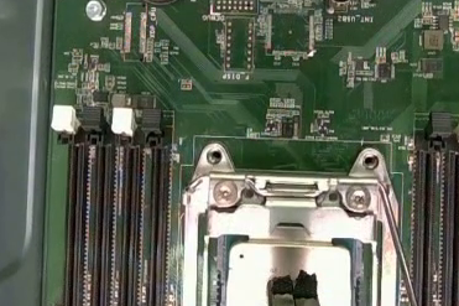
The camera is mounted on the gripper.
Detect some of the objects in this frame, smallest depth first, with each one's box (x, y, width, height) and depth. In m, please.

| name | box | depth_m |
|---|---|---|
| silver screw | [345, 187, 25, 25] | 0.169 |
| silver screw | [213, 181, 26, 26] | 0.172 |
| silver screw | [85, 0, 21, 22] | 0.180 |

